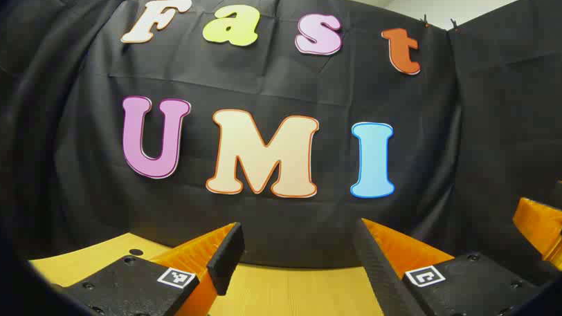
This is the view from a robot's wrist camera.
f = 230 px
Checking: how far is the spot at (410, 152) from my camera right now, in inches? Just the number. 26.5
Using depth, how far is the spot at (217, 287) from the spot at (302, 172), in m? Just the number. 0.601
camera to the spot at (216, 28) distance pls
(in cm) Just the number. 68.7
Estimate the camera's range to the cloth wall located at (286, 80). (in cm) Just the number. 69.4
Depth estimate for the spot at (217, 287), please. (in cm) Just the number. 9.2
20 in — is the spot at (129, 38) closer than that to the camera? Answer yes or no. no
